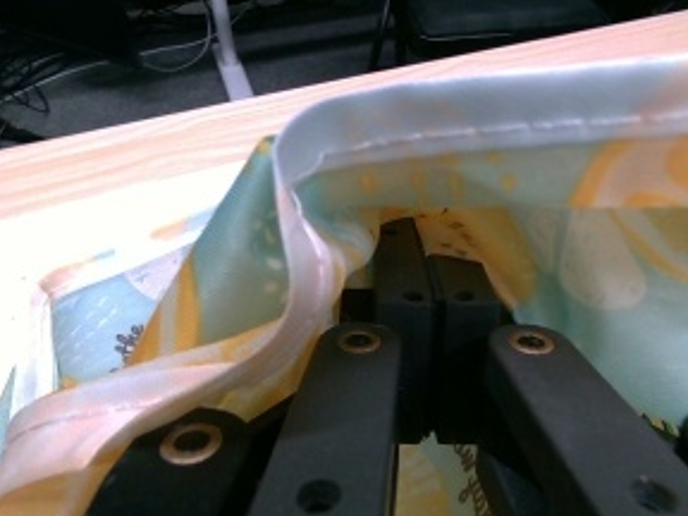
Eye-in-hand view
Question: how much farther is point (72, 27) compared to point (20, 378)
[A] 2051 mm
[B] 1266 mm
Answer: [B] 1266 mm

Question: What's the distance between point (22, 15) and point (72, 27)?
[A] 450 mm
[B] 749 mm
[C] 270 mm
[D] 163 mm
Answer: [D] 163 mm

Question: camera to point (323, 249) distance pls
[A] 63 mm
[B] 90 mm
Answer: [B] 90 mm

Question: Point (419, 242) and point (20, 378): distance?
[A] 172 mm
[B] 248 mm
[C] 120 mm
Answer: [A] 172 mm

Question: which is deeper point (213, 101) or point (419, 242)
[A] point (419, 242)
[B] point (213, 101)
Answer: [B] point (213, 101)

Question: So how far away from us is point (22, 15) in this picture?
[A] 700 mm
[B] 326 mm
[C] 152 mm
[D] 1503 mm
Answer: [D] 1503 mm

